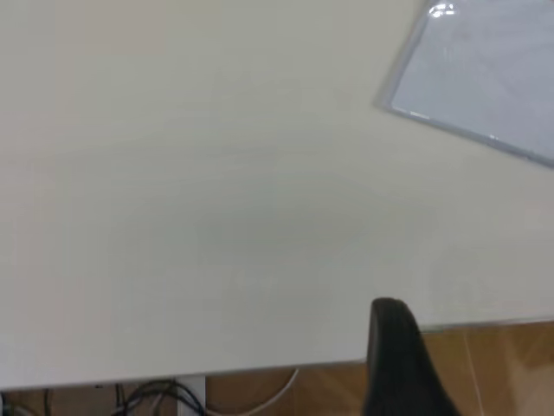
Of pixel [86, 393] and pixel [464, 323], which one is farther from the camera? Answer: Pixel [86, 393]
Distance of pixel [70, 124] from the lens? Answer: 21.8in
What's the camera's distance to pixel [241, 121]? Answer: 21.8in
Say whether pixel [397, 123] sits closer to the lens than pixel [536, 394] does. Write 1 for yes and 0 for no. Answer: 1
